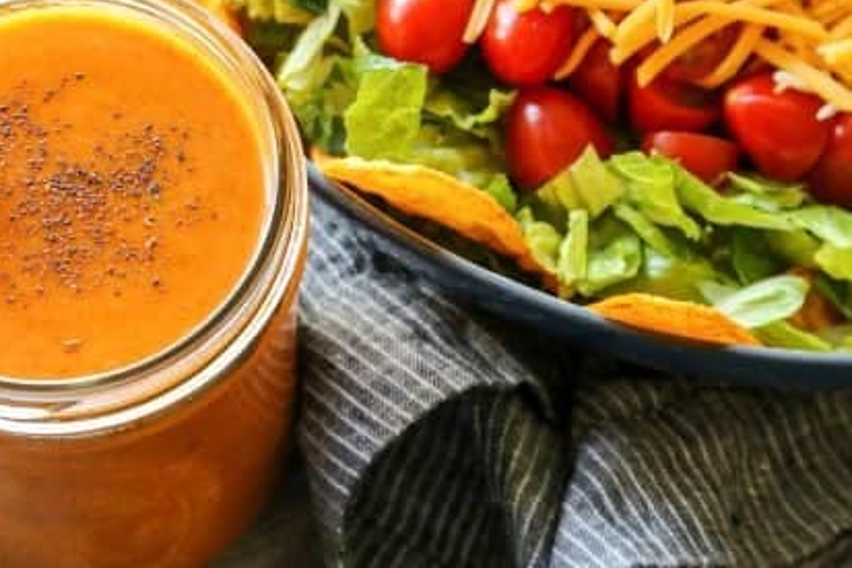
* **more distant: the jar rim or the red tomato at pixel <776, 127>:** the red tomato
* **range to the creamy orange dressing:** 42.2 cm
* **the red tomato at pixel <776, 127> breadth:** 2.0 cm
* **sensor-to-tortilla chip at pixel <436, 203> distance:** 44.3 cm
